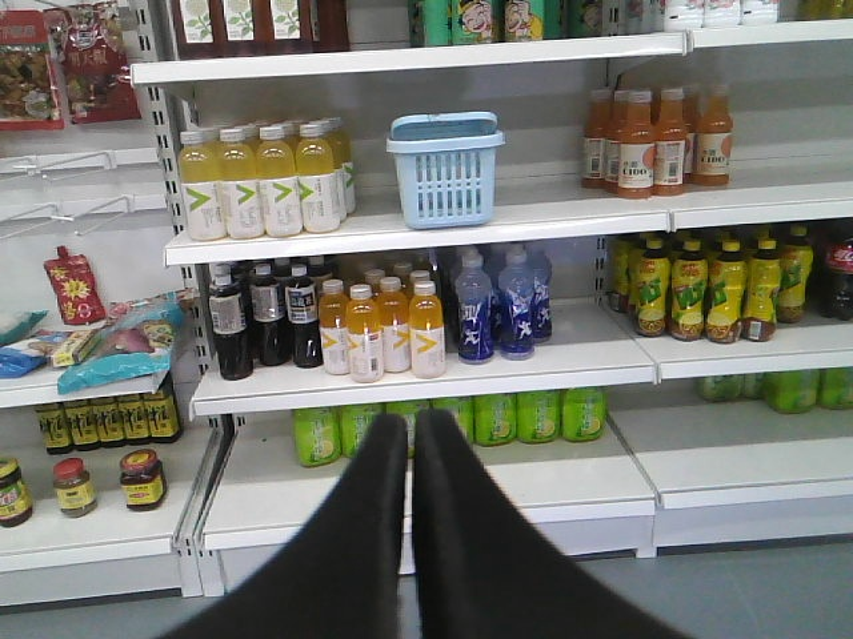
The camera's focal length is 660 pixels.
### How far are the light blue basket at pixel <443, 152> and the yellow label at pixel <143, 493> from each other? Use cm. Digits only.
88.7

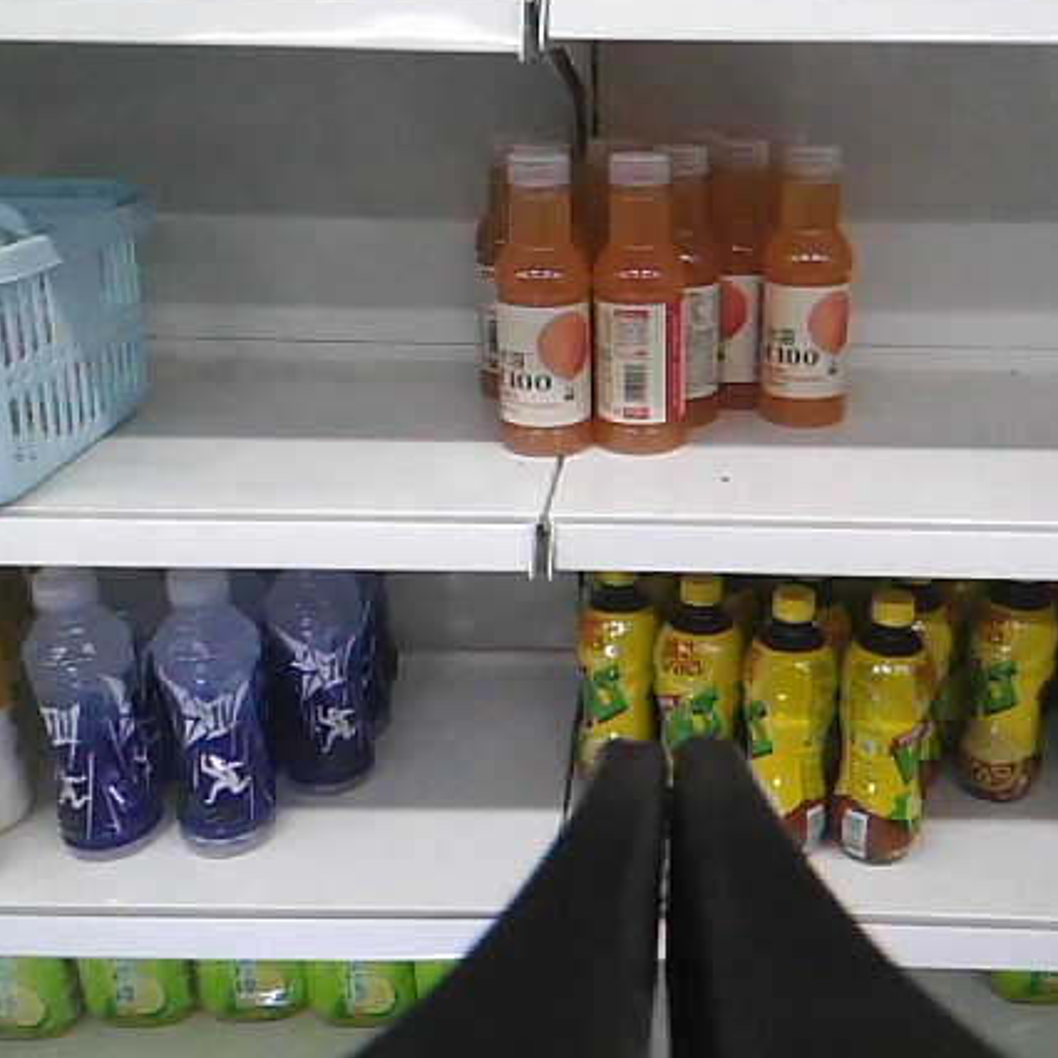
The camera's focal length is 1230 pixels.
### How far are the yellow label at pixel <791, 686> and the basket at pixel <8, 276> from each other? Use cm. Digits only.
54.5

